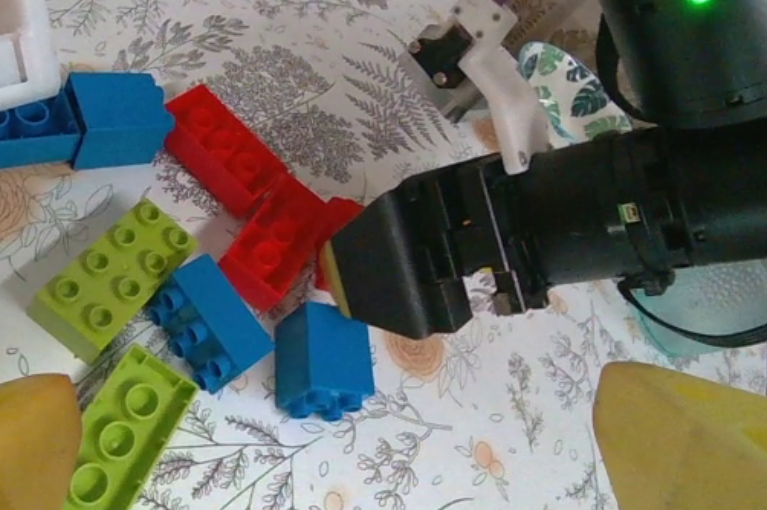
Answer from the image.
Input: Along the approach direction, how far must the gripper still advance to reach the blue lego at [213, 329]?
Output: Approximately 111 millimeters
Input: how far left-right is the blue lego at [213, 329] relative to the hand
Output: 45 millimeters to the left
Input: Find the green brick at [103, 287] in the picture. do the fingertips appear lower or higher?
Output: Lower
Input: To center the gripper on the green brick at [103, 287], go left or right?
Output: Left
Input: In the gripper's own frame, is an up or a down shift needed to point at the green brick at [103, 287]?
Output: Down
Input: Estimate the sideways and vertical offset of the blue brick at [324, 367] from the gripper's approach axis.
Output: 2 millimeters to the left and 104 millimeters down
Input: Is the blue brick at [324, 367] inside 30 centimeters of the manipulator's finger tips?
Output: Yes
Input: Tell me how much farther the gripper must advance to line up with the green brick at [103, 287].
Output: Approximately 117 millimeters
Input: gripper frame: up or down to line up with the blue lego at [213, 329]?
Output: Down
